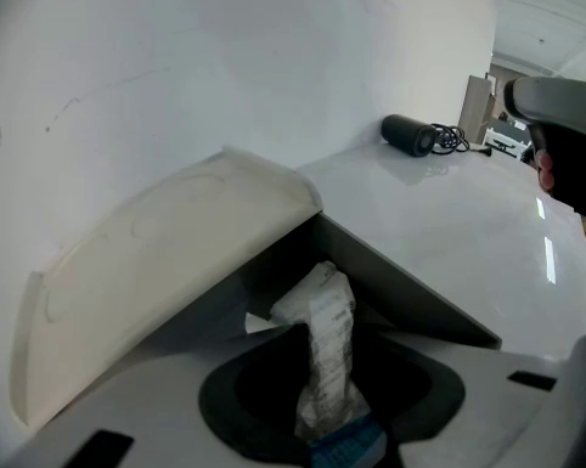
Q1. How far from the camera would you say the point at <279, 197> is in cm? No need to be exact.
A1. 12

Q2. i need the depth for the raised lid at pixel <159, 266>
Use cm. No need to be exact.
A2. 10

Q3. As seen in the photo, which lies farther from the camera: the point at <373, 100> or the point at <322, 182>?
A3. point at <373, 100>

